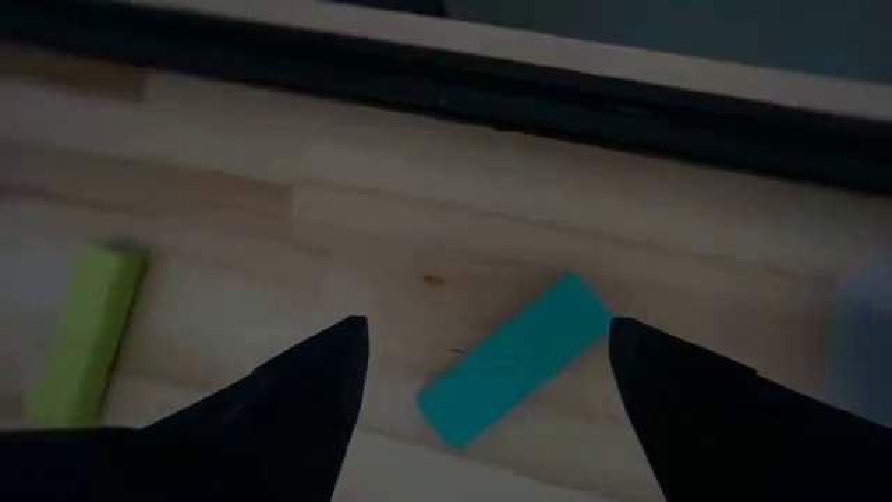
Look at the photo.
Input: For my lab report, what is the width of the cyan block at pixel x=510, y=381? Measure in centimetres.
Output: 2.6 centimetres
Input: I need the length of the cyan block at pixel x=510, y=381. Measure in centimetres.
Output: 7.7 centimetres
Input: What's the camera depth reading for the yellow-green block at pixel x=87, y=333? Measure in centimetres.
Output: 18.3 centimetres
